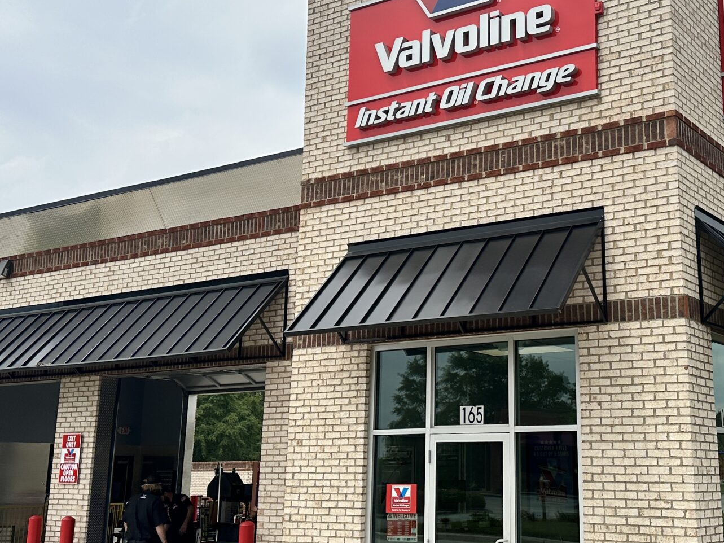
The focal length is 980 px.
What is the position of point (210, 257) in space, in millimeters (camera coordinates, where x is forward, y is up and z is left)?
(14464, 214, 2162)

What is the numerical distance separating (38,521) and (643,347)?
33.5 feet

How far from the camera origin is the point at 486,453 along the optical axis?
32.5ft

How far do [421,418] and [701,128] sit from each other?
13.9 feet

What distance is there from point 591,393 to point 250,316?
5.22 metres

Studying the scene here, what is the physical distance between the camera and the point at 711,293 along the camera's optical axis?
955cm

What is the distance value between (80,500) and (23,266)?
14.2 feet

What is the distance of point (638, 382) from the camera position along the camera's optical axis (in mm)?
8855

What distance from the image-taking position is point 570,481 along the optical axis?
366 inches

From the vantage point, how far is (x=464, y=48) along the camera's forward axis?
10.7 metres

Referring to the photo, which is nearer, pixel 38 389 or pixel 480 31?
pixel 480 31

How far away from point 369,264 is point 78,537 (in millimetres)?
7127

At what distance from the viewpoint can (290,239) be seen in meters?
13.6

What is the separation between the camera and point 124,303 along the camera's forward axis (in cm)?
1529

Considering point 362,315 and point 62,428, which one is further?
point 62,428

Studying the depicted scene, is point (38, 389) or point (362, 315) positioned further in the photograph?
point (38, 389)

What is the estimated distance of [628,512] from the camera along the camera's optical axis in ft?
28.8

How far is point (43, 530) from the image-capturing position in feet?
52.1

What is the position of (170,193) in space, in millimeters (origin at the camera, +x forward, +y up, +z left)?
(14882, 1175, 2817)

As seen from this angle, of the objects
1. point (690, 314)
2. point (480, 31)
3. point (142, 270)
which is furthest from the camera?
point (142, 270)

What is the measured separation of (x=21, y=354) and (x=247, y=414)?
1617 centimetres

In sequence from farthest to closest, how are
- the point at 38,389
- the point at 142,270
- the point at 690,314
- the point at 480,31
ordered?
the point at 38,389, the point at 142,270, the point at 480,31, the point at 690,314

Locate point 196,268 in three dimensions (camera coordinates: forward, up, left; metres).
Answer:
(14.62, 0.05, 2.38)
